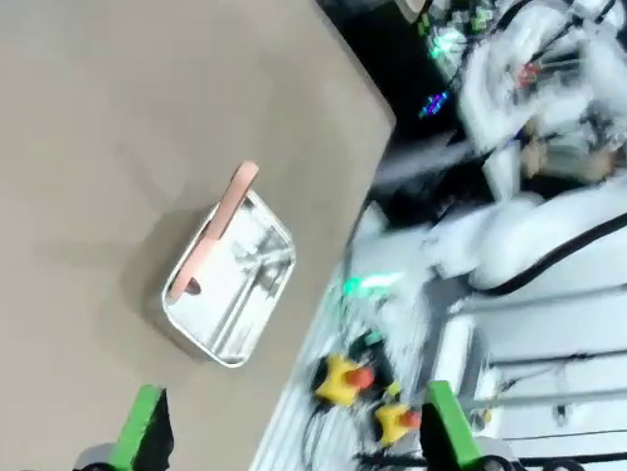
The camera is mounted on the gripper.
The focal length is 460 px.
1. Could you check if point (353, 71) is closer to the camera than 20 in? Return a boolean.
false
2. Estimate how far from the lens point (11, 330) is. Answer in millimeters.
340
